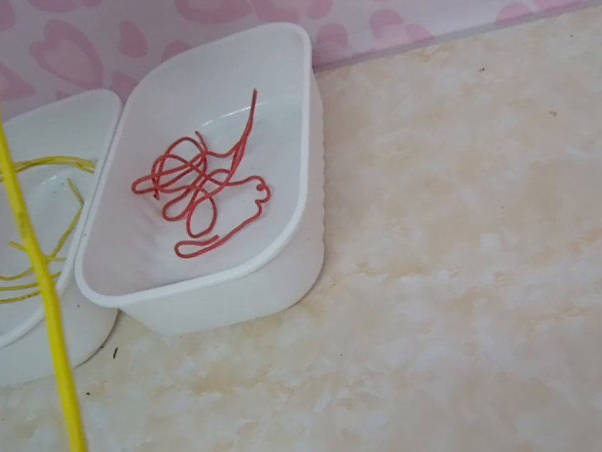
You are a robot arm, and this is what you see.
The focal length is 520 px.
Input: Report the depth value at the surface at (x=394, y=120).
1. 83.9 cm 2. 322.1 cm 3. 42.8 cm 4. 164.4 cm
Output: 3. 42.8 cm
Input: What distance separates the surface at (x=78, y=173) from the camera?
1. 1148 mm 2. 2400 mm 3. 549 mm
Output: 3. 549 mm
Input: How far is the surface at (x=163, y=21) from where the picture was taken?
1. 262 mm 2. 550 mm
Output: 2. 550 mm
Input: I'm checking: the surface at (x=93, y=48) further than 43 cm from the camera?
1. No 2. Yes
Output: 2. Yes
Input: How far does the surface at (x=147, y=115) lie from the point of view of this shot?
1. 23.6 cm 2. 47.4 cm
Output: 2. 47.4 cm
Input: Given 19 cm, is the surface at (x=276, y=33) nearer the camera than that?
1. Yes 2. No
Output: 2. No
